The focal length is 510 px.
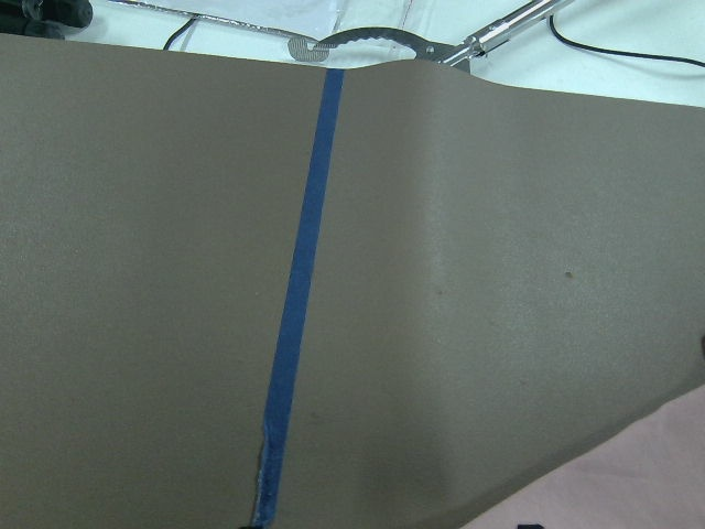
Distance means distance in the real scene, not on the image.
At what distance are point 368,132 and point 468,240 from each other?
80mm

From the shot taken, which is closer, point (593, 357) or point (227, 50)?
point (593, 357)

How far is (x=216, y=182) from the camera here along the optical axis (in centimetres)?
25.3

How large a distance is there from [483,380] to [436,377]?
0.02 metres

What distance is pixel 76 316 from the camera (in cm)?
21.9

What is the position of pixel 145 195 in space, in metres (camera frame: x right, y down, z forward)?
(-0.100, -0.035, 0.248)

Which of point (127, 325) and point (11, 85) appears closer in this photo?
point (127, 325)

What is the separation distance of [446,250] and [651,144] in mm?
134

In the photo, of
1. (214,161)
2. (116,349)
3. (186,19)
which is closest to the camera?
(116,349)

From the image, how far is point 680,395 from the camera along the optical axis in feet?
0.69

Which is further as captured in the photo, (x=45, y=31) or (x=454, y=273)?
(x=45, y=31)

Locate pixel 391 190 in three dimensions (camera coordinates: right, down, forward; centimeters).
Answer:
(1.9, -3.8, 25.4)

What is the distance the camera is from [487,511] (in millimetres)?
187

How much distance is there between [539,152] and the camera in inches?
10.55

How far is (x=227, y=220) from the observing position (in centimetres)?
24.3

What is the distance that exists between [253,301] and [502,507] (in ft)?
0.42

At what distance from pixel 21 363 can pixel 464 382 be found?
181 mm

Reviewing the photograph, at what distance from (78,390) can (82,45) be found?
8.04 inches

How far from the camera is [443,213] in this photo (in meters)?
0.25

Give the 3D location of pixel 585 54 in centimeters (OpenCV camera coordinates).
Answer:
(20.9, -19.2, 46.0)

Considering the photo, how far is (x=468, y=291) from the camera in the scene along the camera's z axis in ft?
0.75

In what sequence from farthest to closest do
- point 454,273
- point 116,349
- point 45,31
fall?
point 45,31
point 454,273
point 116,349

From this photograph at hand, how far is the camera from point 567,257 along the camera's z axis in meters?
0.24
